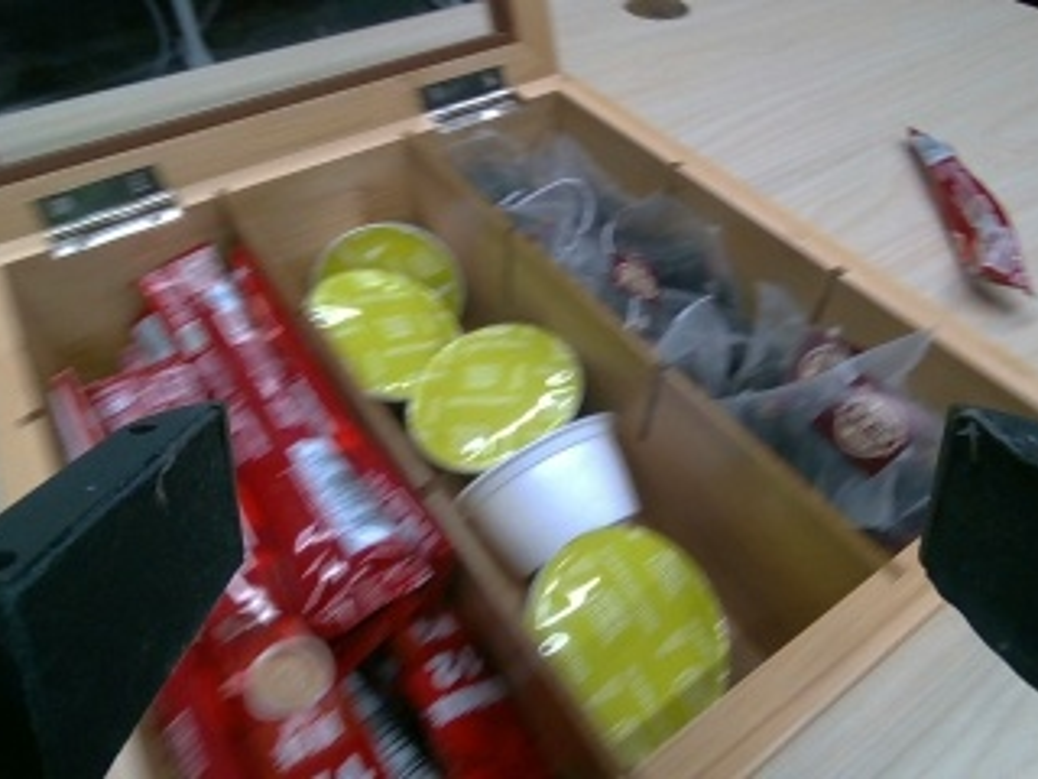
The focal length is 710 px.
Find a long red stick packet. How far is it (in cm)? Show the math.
Pixel: (981, 228)
Edge pixels: (946, 219), (994, 199)
Span in the image = √((994 − 946)² + (219 − 199)²) = 52 px
Real span ≈ 2.3 cm
Distance from the camera = focal length × real span ÷ span in the image = 710 × 2.3 ÷ 52 = 31.4 cm
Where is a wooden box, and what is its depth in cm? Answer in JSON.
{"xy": [303, 163], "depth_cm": 24.4}
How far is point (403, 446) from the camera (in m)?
0.166
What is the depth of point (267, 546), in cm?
15.6
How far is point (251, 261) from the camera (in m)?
0.223
